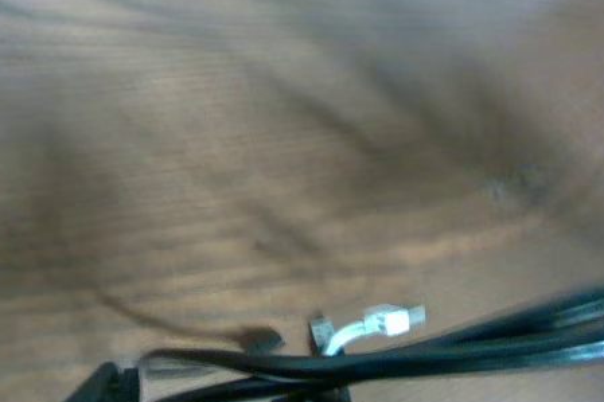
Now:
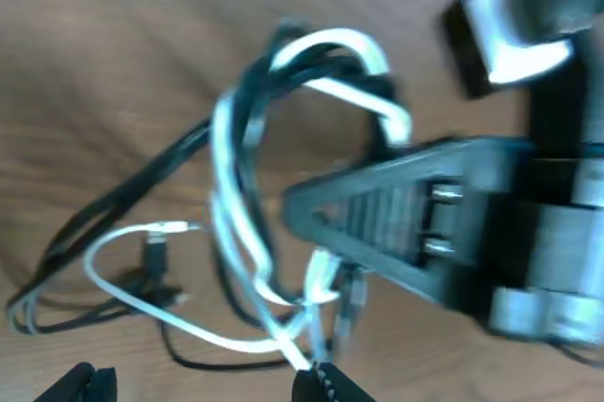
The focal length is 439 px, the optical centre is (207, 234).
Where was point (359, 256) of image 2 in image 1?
moved
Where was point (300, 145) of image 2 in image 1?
[452, 167]
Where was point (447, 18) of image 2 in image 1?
moved
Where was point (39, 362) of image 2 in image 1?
out of view
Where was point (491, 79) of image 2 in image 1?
moved
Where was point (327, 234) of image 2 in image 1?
moved
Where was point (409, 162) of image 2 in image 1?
moved
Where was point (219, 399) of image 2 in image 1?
out of view
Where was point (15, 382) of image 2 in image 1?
out of view
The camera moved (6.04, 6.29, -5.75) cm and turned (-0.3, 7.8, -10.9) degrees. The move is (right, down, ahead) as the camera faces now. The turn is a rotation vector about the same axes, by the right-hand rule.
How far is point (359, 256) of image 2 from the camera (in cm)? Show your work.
Match in image 1: it moved, so can't triangulate
Estimated depth ~ 17.9 cm
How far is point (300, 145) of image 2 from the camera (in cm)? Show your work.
Match in image 1: (452, 167)
Lens distortion: small
Corrected for the turn = (452, 167) rotated by (0.3, -7.8, 10.9) degrees = (387, 208)
Shift in x = 387 - 300 = 87 px
Pixels from centre = 387 - 207 = 180 px
Depth = (focal length * move right - pixels from centre * move ahead) / shift = (439 * 6.04 - 180 * (-5.75)) / 87 = (2651.56 - (-1035)) / 87 = 3686.56 / 87 = 42.4 cm
